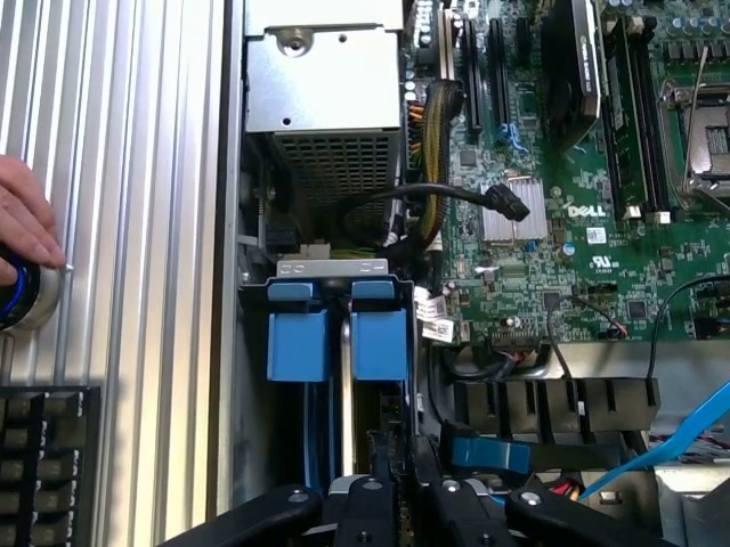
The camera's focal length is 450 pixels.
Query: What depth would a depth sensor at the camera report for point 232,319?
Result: approximately 164 mm
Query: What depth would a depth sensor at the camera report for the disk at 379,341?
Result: approximately 176 mm
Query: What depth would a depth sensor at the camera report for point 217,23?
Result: approximately 384 mm
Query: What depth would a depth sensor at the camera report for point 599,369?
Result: approximately 321 mm
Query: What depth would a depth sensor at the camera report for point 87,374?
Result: approximately 335 mm
